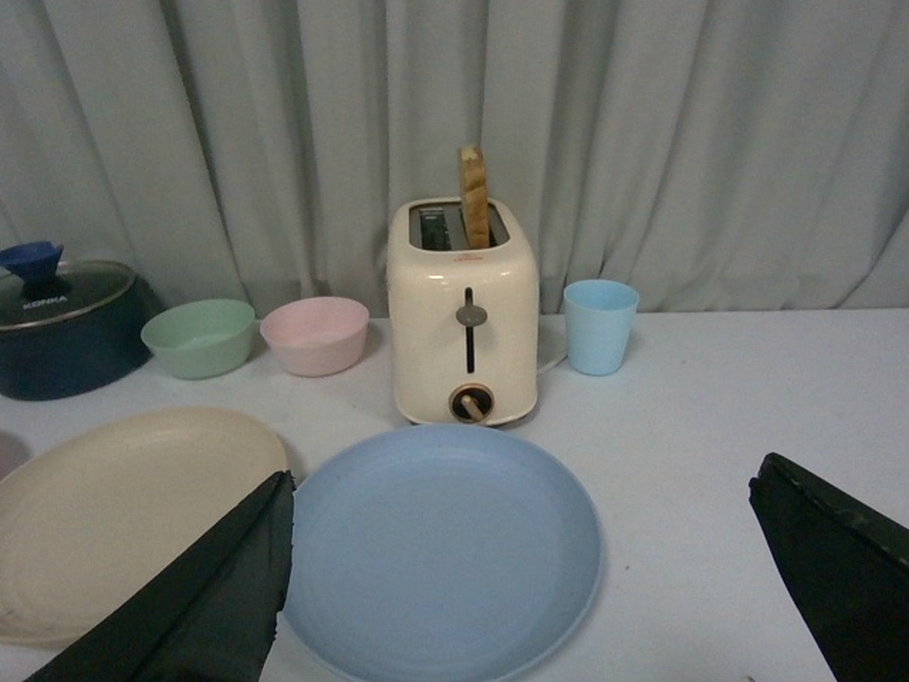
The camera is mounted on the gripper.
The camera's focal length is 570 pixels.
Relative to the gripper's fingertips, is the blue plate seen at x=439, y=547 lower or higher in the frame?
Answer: Lower.
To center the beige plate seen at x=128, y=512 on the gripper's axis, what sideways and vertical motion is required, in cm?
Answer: 26.5 centimetres left; 26.2 centimetres down.
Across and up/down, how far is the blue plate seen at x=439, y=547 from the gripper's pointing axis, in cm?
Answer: 2.0 centimetres left; 25.7 centimetres down.
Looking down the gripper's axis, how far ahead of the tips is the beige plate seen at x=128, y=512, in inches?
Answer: About 9.4 inches.
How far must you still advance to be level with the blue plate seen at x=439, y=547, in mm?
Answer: About 203 millimetres.
